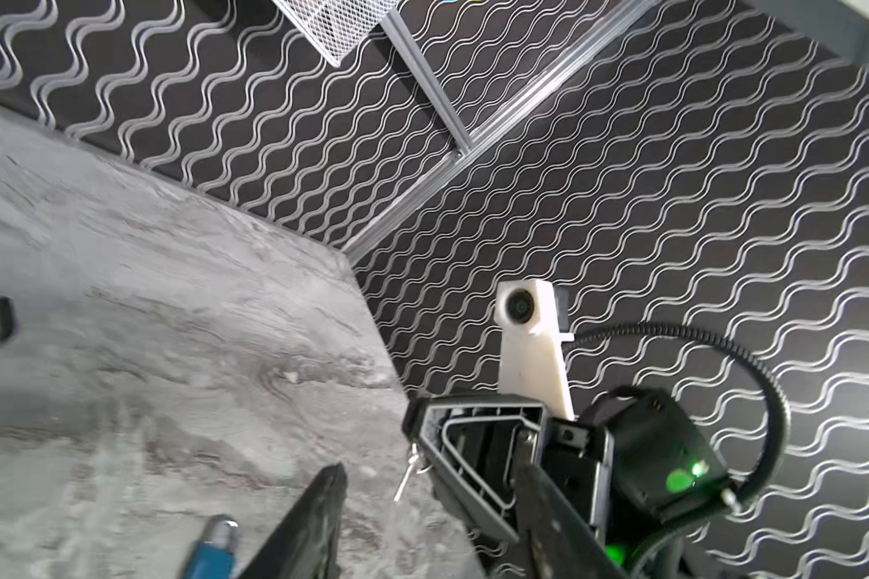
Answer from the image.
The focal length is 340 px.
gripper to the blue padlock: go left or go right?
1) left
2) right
1
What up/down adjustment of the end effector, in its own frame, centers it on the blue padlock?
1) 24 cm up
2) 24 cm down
2
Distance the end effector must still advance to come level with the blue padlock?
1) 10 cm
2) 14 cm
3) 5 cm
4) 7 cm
1
